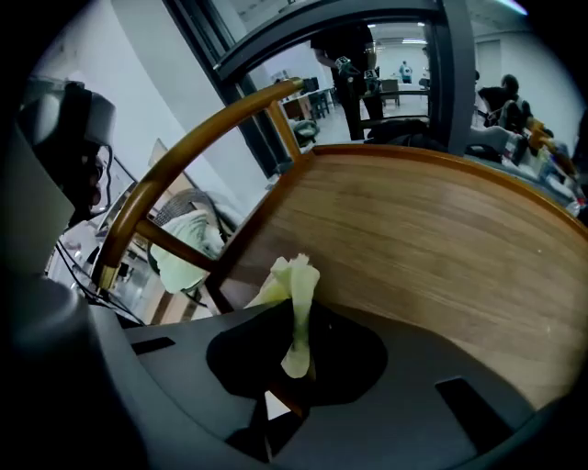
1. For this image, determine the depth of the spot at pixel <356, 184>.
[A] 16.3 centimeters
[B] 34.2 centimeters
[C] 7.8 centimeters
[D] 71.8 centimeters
[A]
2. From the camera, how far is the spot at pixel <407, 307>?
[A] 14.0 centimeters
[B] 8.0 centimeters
[B]
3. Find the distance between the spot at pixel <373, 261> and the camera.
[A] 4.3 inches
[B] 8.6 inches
[A]
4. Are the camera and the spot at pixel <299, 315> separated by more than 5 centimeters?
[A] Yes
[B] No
[A]
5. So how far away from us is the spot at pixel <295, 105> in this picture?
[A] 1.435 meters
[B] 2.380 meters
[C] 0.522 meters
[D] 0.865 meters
[B]
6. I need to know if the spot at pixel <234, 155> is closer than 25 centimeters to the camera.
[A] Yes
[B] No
[B]
